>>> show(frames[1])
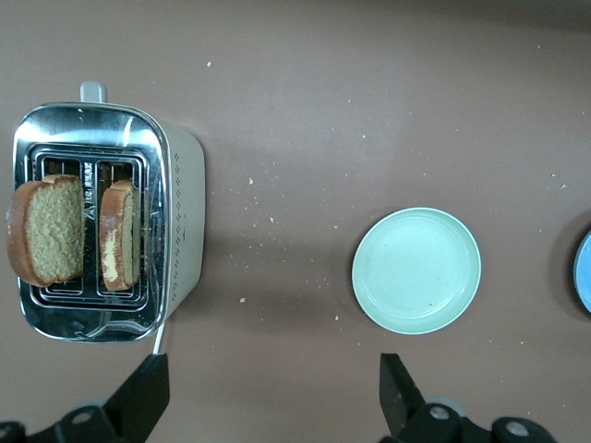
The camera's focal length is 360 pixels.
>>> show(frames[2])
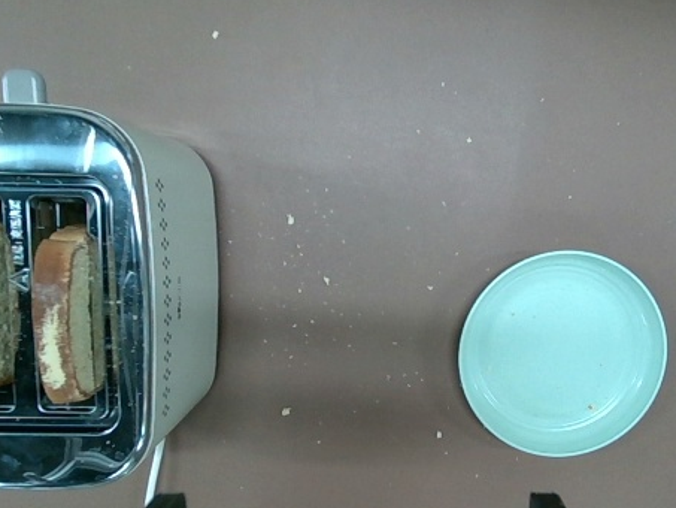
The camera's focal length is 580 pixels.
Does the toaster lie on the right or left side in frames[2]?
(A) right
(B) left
B
